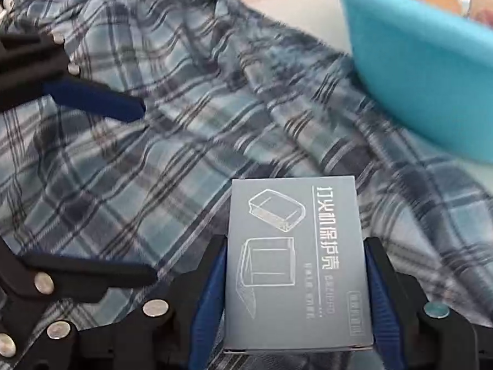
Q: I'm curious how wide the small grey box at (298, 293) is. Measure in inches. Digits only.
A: 1.8
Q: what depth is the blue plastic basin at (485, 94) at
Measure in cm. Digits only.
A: 15.6
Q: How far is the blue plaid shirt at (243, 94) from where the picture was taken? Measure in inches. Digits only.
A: 10.9
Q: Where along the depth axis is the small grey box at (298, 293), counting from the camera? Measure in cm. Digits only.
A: 9.9
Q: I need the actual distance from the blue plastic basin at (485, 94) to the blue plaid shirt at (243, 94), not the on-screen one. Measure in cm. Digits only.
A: 18.8
